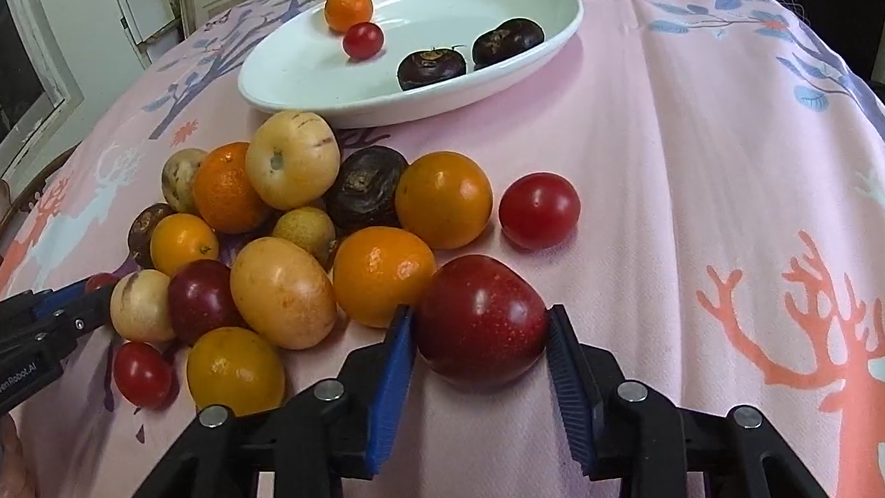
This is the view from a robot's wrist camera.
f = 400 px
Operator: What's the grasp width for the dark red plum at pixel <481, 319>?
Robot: around 3.8 cm
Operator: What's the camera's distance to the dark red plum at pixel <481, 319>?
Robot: around 10.5 cm
